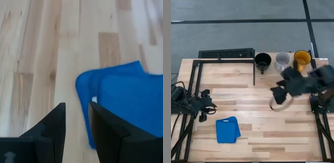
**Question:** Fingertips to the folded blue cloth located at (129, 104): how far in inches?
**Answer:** 7.4 inches

